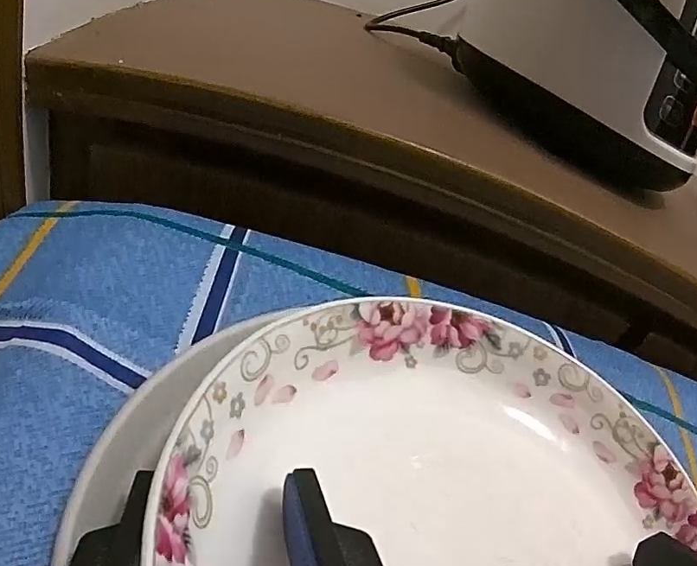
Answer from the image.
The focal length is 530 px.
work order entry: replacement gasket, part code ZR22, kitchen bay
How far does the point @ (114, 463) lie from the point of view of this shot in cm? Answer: I'd estimate 11.5 centimetres.
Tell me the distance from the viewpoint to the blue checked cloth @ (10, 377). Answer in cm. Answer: About 12.9 centimetres from the camera.
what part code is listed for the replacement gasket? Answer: the part code listed is ZR22.
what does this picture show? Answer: a white plate with a pink floral border sits on top of another pale dish on a blue checked cloth, with a brown wooden surface and an appliance behind.
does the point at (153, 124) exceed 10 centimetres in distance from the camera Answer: Yes
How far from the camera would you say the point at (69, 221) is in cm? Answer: The camera is 20.1 centimetres from the point at (69, 221).
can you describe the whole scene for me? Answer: a white plate decorated with pink flowers and curly scrolls rests over another pale dish on a blue cloth with white, navy, yellow and green stripes. behind it is a brown wooden surface holding a silver and black appliance with a dark cord. dark gripper fingers poke in along the bottom edge.
